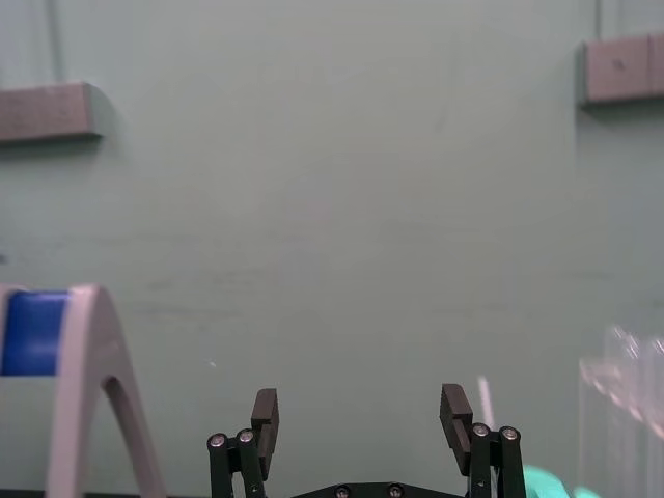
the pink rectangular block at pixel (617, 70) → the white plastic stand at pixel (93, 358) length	794 mm
